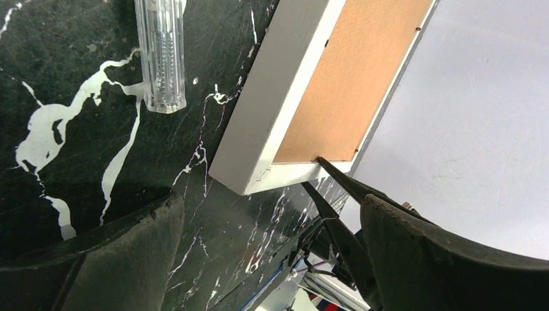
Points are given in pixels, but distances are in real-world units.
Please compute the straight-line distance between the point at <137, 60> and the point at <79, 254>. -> My estimate is 61 mm.
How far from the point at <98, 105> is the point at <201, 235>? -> Around 121 mm, point to point.
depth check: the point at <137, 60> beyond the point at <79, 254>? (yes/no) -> Yes
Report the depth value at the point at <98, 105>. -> That's 92 mm.
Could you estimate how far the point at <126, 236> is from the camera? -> Its depth is about 91 mm.
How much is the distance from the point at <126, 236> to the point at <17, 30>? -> It comes to 60 mm.
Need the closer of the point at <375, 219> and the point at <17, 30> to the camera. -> The point at <17, 30> is in front.
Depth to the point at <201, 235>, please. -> Close to 192 mm.
